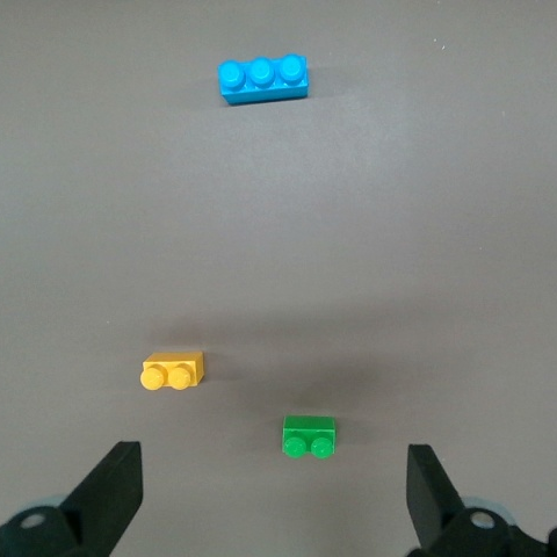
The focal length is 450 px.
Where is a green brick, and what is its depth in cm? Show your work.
Location: (309, 435)
Edges: (282, 437), (335, 437)
Size in pixels = 335 − 282 = 53 px
Actual size ≈ 6.3 cm
Depth = focal length × actual size / size in pixels = 450 × 6.3 / 53 = 53.5 cm
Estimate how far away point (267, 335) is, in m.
0.559
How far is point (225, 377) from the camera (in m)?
0.567
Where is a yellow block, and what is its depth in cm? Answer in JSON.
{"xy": [173, 370], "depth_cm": 51.4}
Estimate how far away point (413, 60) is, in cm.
51.2
